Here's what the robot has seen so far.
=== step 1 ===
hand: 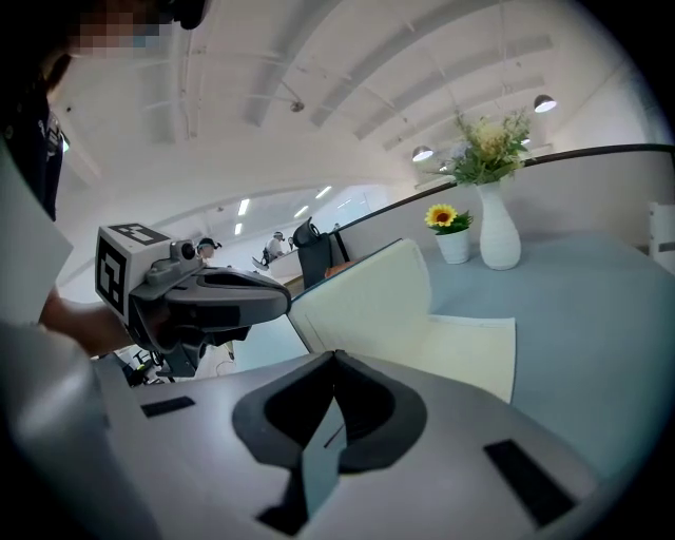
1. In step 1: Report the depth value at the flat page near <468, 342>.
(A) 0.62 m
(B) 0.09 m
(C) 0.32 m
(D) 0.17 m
D
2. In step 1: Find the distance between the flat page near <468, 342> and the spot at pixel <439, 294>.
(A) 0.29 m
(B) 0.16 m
B
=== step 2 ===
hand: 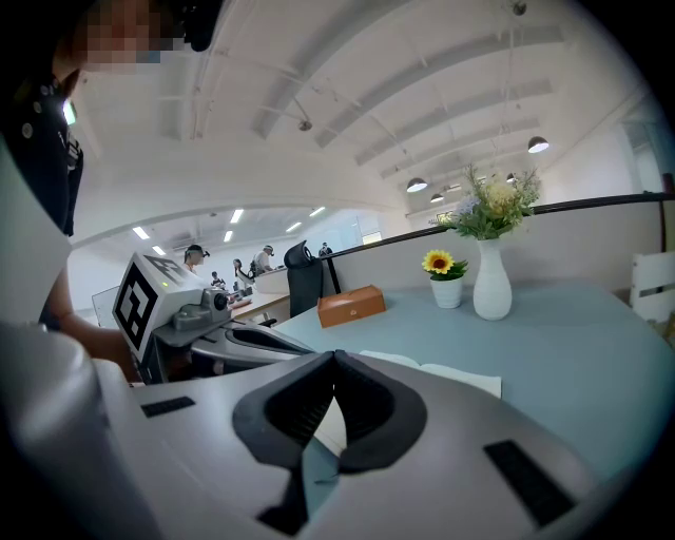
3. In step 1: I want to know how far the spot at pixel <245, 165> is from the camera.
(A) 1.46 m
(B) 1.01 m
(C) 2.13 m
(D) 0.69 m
C
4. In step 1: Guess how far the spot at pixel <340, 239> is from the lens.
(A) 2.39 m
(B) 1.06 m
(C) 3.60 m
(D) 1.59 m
B
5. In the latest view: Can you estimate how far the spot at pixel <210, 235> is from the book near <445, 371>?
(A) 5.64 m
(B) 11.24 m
A
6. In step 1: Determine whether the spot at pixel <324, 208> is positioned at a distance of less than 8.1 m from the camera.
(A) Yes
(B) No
A
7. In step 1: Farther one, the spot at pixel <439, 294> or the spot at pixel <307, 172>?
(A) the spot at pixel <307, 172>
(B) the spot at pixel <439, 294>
A
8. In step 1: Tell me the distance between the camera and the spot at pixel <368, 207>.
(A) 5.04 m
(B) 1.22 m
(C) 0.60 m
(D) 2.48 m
A
